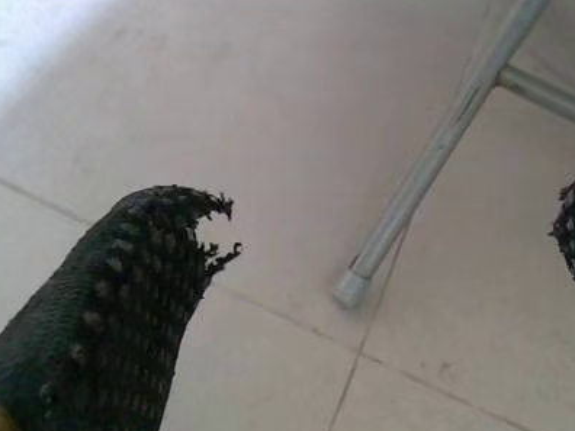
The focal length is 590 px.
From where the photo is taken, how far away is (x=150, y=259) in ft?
0.256

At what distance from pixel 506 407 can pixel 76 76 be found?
1.769ft

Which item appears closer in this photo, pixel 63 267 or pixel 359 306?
pixel 63 267

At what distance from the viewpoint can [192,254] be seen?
0.300 ft

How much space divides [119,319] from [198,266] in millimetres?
26

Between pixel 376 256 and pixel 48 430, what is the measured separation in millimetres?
493

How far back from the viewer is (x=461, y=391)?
21.24 inches

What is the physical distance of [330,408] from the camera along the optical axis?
50.8cm

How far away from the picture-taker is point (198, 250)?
94 millimetres

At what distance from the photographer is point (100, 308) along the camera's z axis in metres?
0.067

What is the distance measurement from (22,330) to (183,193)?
0.107ft

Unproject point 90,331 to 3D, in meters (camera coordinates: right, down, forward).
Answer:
(-0.021, 0.012, 0.065)

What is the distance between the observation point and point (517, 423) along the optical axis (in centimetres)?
53.1

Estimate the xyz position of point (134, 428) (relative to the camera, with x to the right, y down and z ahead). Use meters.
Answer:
(-0.018, 0.025, 0.072)

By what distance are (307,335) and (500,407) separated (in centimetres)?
19.1

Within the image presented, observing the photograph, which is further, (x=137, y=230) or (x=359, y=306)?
(x=359, y=306)

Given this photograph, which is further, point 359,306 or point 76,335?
point 359,306

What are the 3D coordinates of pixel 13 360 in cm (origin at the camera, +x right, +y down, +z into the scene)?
(-2.8, 1.5, 6.3)

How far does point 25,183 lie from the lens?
54.7 centimetres

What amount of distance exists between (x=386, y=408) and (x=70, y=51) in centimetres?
49.1

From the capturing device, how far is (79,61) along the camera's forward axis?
64.4 centimetres
